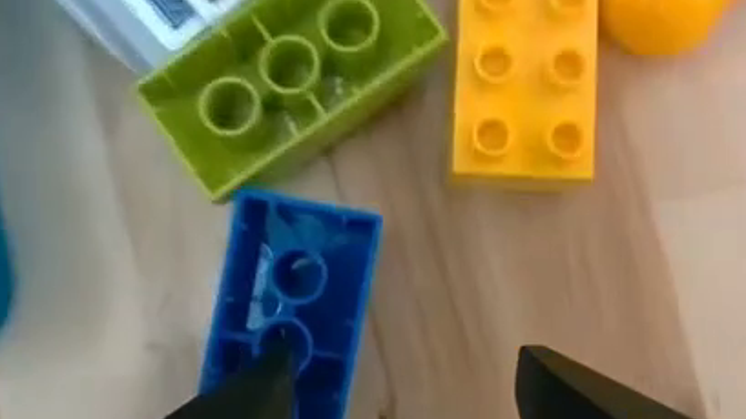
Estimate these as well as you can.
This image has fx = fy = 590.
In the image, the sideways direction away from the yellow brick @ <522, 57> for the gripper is left.
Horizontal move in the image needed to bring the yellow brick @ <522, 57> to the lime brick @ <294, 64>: left.
